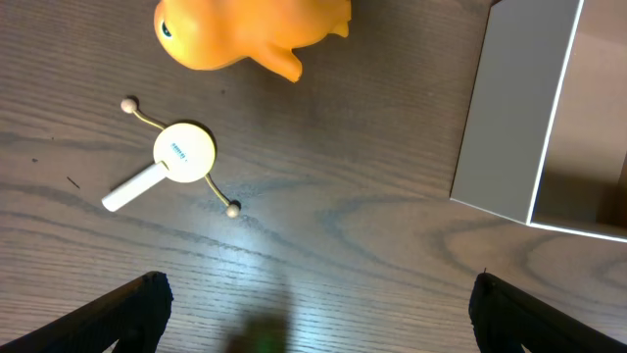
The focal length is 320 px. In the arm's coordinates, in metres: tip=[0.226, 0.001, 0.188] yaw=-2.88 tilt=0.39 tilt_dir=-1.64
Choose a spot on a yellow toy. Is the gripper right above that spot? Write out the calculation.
Yellow toy: at (214, 32)
Spot straight below the gripper: (285, 195)
Error right in the picture: about -0.051 m
Error up in the picture: about 0.119 m
Picture right, in the arm's axes = (cos(yaw), sin(yaw)) = (cos(-2.88), sin(-2.88)) = (-0.966, -0.259)
Picture up, in the arm's axes = (-sin(yaw), cos(yaw)) = (0.259, -0.966)
Move = error right * picture right + error up * picture up = -0.051 * (-0.966, -0.259) + 0.119 * (0.259, -0.966) = (0.080, -0.102) m
New position = tip + move = (0.226, 0.001) + (0.080, -0.102) = (0.306, -0.101) m
Distance to move = sqrt(0.080^2 + (-0.102)^2) = 0.130 m
Lined up (within 0.02 m)? 0.130 >= 0.02, so no
